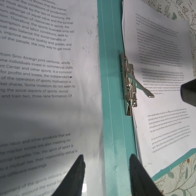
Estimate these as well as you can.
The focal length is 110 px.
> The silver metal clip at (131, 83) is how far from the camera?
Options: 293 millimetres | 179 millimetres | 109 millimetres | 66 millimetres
179 millimetres
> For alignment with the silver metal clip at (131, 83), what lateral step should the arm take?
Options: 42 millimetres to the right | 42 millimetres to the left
42 millimetres to the right
